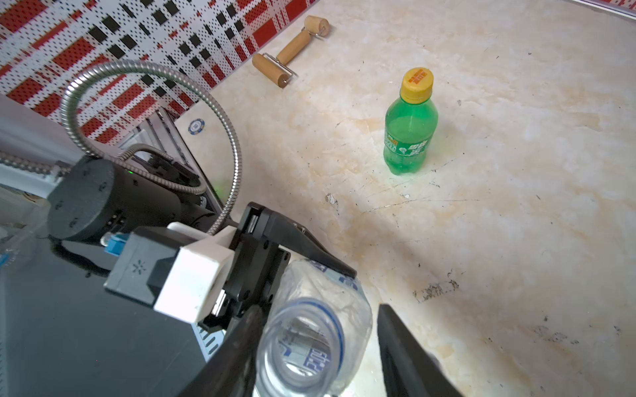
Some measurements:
Need to move the gripper toward the yellow cap near (416, 91) — which way sideways should it go? Answer: right
On which side of the green bottle does the gripper appear in the picture, right or left? Answer: left
Can you tell me whether moving the gripper 20in forward would bring its fingertips beyond the green bottle? True or false? Answer: true
